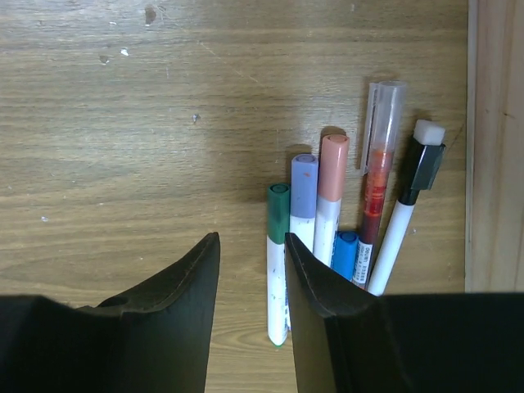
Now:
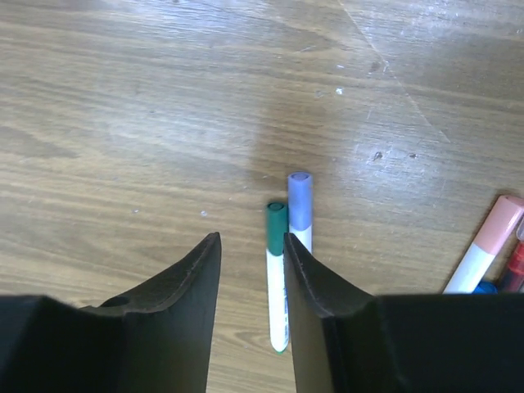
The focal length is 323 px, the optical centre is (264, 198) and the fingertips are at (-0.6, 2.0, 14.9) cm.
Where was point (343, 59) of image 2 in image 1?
[112, 13]
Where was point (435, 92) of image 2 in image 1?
[226, 33]
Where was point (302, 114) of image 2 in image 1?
[96, 86]
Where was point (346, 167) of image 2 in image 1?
[169, 137]
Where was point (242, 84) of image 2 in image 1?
[16, 64]
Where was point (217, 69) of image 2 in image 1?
out of view
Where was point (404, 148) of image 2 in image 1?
[221, 103]
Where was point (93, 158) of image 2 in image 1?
out of view
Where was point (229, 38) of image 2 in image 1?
out of view
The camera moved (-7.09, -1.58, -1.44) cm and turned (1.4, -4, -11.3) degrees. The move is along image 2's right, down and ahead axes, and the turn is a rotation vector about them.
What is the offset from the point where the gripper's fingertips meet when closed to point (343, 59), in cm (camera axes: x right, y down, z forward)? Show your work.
In image 1: (112, 13)
Lens distortion: small
Corrected for the turn = (112, 13) rotated by (-1.4, 4, 11.3) degrees = (177, 5)
Shift in x = 177 - 343 = -166 px
Pixels from centre = 177 - 264 = -87 px
Depth = (focal length * move right - pixels from centre * move ahead) / shift = (323 * (-7.09) - (-87) * (-1.44)) / (-166) = (-2290.07 - 125.28) / (-166) = -2415.35 / (-166) = 14.6 cm
Right of the camera = (x - centre x) * depth / focal length = (343 - 264) * 14.6 / 323 = 3.6 cm
Down from the camera = (y - centre y) * depth / focal length = (59 - 198) * 14.6 / 323 = -6.3 cm
From the fingertips = (right, down, depth) - fingertips = (3.6, -6.3, 14.6) - (-0.6, 2.0, 14.9) = (4.2, -8.3, -0.3) cm
Is that point where the fingertips would close? no
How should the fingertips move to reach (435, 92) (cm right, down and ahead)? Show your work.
In image 1: (226, 33)
Lens distortion: small
Corrected for the turn = (226, 33) rotated by (-1.4, 4, 11.3) degrees = (281, 41)
Shift in x = 281 - 435 = -154 px
Pixels from centre = 281 - 264 = 17 px
Depth = (focal length * move right - pixels from centre * move ahead) / shift = (323 * (-7.09) - 17 * (-1.44)) / (-154) = (-2290.07 - (-24.48)) / (-154) = -2265.59 / (-154) = 14.7 cm
Right of the camera = (x - centre x) * depth / focal length = (435 - 264) * 14.7 / 323 = 7.8 cm
Down from the camera = (y - centre y) * depth / focal length = (92 - 198) * 14.7 / 323 = -4.8 cm
From the fingertips = (right, down, depth) - fingertips = (7.8, -4.8, 14.7) - (-0.6, 2.0, 14.9) = (8.4, -6.8, -0.2) cm
Is that point where the fingertips would close? no
